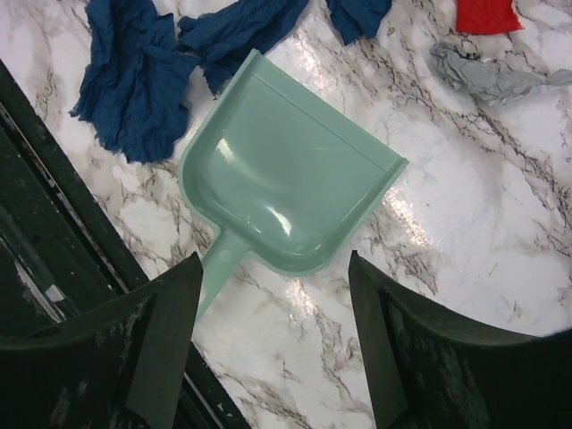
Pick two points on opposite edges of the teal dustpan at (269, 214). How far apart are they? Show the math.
Actual span ≈ 13.4 cm
Edge pixels: (184, 153), (331, 259)
Apparent span = sqrt((331 - 184)^2 + (259 - 153)^2) = 181 px
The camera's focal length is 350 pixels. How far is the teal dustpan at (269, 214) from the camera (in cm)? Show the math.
Depth = focal length * actual span / apparent span = 350 * 13.4 / 181 = 25.9 cm
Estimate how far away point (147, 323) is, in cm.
9.1
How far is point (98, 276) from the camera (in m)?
0.315
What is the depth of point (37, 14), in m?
0.278
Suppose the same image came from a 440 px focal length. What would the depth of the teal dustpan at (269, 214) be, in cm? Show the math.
Depth = focal length * actual span / apparent span = 440 * 13.4 / 181 = 32.6 cm
